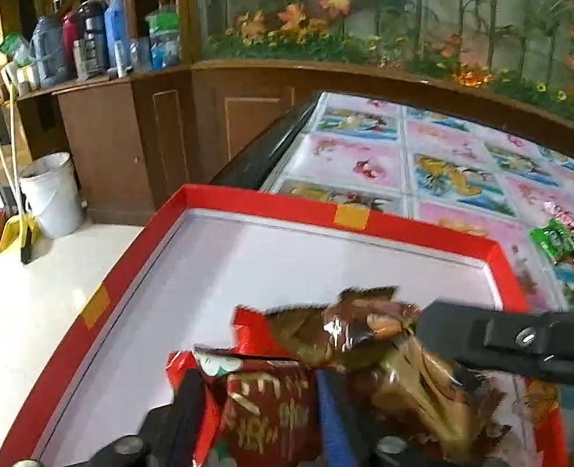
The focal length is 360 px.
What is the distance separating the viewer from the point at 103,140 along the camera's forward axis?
139.2 cm

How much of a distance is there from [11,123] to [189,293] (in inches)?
72.80

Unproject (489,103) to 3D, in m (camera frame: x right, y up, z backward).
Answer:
(0.796, 0.536, -1.172)

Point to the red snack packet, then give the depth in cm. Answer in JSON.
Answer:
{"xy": [272, 427], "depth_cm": 9.0}

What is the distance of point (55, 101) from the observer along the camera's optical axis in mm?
1548

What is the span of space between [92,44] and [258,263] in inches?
66.39

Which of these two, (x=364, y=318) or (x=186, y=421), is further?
(x=364, y=318)

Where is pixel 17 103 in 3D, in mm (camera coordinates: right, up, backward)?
(-1332, 728, -1344)

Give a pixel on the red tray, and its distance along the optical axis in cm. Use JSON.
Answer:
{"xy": [422, 228], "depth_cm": 26.1}

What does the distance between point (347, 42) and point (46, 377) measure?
143.4 centimetres

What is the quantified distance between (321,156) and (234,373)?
1.214ft

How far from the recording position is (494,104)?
1172 millimetres

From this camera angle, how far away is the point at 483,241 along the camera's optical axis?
25.4 centimetres

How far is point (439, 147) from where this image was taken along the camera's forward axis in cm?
50.6

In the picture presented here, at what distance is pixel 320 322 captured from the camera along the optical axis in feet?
0.416

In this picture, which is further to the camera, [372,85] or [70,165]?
[70,165]

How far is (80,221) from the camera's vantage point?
163.9cm

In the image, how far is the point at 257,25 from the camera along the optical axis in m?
1.243
